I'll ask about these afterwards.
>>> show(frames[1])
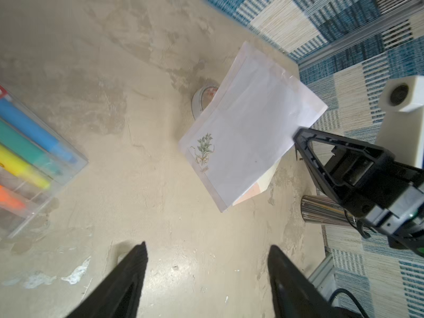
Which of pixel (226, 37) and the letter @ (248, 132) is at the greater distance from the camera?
Pixel (226, 37)
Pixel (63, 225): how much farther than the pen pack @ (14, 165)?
~3.1 centimeters
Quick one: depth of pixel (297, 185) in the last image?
~59.9 centimeters
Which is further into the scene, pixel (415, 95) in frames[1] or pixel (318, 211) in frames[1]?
Pixel (318, 211) in frames[1]
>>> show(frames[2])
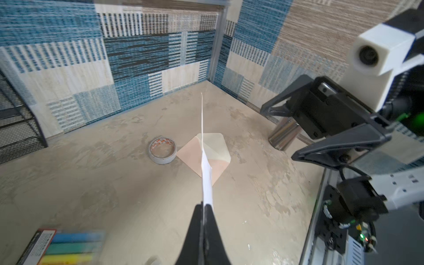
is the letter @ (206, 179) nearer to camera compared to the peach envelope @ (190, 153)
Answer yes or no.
Yes
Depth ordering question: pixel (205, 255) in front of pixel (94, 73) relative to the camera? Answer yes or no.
Yes
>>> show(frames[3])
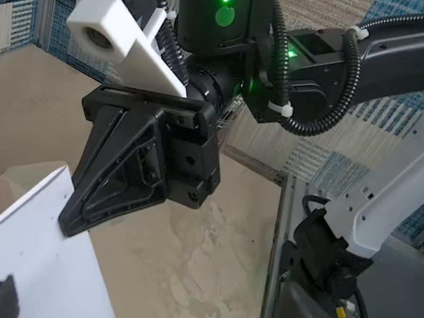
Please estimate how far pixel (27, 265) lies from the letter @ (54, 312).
~4.0 centimeters
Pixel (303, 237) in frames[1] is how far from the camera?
~58.5 centimeters
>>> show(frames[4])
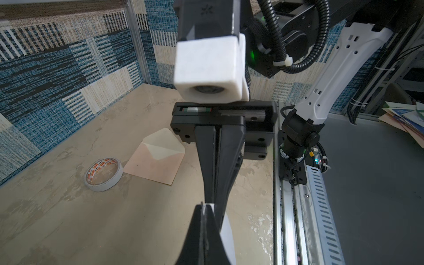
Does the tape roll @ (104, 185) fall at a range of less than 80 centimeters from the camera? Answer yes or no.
Yes
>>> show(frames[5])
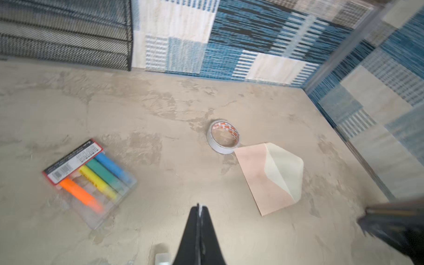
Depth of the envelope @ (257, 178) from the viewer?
~41.3 centimeters
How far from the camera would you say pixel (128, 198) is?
~29.0 centimeters
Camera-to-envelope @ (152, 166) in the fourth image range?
~45.6 centimeters
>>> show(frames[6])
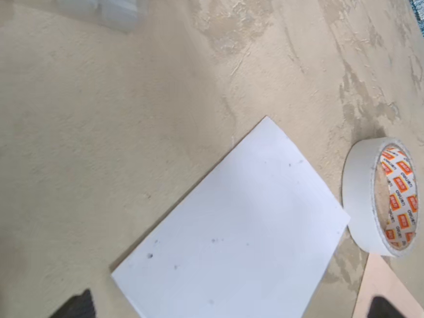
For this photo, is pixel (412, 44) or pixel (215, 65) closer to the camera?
Pixel (215, 65)
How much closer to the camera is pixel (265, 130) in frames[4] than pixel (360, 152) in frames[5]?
50.5 centimeters
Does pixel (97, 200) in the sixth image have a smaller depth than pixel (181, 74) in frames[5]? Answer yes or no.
Yes
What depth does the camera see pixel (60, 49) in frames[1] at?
~21.6 centimeters
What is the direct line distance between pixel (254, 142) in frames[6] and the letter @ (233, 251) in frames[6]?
~6.3 centimeters
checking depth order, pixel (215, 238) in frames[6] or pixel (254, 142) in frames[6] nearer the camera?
Pixel (215, 238) in frames[6]
